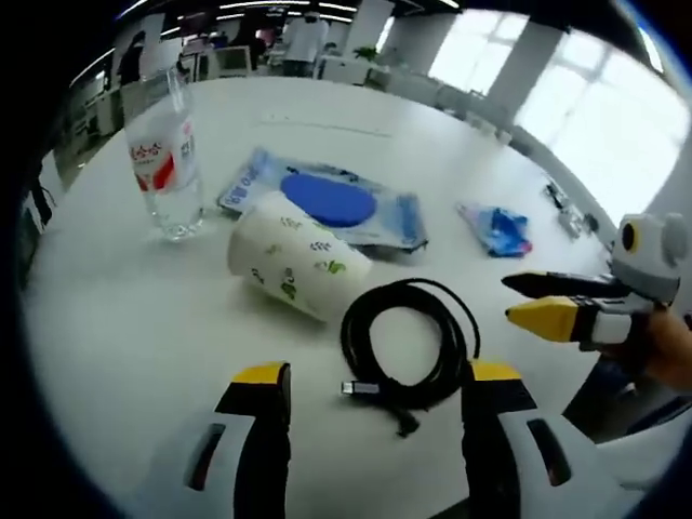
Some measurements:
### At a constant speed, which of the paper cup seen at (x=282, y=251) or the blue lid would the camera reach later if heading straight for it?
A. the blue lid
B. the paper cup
A

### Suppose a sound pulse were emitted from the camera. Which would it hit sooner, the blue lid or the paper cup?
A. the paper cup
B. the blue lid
A

